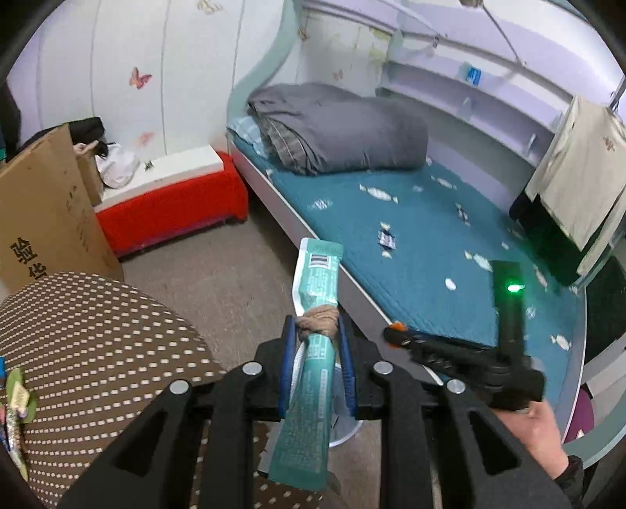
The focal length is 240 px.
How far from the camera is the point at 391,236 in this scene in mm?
768

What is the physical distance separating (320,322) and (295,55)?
158.0cm

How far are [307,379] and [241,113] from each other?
1.462 m

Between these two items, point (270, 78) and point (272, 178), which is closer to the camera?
point (272, 178)

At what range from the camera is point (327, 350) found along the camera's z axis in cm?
10.6

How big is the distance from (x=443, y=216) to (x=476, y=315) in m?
0.504

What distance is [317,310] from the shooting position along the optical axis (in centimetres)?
12.4

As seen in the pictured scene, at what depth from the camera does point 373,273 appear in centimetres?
64.1

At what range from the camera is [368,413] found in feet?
0.215

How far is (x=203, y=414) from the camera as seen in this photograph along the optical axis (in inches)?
2.51

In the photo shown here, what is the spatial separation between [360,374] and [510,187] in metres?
1.586

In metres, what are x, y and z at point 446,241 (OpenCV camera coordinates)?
(0.493, -0.074, 0.801)

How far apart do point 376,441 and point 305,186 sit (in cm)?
100.8

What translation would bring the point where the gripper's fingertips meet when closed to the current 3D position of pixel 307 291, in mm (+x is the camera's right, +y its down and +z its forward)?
(-4, -17, 9)

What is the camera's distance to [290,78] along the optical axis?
1156 millimetres

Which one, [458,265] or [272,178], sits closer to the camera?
[458,265]

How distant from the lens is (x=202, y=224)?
118.3cm

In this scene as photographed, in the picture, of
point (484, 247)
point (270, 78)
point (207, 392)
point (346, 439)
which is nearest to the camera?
point (207, 392)

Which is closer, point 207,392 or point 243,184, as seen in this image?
point 207,392

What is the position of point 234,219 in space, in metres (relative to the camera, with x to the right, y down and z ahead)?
(-0.477, -0.251, 1.368)

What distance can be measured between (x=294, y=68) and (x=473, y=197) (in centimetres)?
132.0

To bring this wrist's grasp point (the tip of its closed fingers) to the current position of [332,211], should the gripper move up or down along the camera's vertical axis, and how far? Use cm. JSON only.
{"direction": "up", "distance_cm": 20.7}

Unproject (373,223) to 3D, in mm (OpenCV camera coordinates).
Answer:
(200, -129, 800)

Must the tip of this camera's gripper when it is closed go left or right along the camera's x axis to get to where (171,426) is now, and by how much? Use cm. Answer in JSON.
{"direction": "left", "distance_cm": 4.1}

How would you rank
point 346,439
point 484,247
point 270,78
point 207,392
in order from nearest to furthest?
point 207,392 → point 346,439 → point 484,247 → point 270,78

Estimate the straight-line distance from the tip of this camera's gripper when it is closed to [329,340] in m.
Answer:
0.022

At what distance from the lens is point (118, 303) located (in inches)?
7.13
